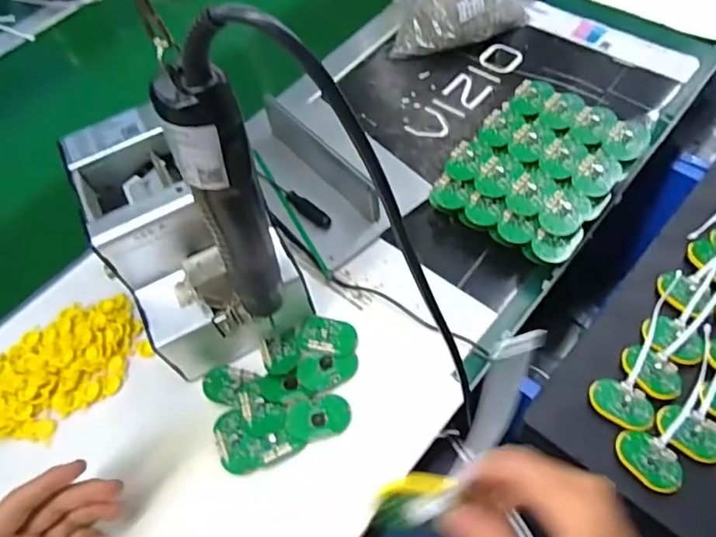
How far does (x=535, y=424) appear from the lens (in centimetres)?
49.3

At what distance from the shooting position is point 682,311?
528 mm

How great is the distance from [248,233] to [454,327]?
217mm

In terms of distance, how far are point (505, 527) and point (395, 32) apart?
1.947 ft

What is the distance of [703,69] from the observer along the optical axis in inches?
24.16

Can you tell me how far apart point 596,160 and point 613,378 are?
20.4 centimetres

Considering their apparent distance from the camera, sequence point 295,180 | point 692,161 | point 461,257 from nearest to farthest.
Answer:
point 461,257 < point 295,180 < point 692,161

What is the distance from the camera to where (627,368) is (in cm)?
50.7

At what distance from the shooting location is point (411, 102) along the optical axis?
0.637 meters

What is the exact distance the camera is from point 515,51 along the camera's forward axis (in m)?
0.654

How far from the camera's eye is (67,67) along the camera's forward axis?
902 millimetres

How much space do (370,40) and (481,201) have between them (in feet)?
1.063

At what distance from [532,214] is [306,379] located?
24.4 cm

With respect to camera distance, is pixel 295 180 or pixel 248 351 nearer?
pixel 248 351

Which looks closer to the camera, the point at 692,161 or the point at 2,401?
the point at 2,401

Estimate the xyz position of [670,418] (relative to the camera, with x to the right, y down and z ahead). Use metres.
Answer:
(0.275, 0.132, 0.478)

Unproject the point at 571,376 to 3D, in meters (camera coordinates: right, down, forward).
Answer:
(0.203, 0.103, 0.516)

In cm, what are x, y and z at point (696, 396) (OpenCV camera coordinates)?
(30.2, 11.4, 48.3)

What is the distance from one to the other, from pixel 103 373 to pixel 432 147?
396 millimetres

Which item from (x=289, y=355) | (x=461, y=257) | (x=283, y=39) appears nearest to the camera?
(x=283, y=39)

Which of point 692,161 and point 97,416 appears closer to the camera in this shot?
point 97,416

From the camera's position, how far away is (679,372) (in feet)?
1.643

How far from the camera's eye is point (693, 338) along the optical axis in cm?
51.8
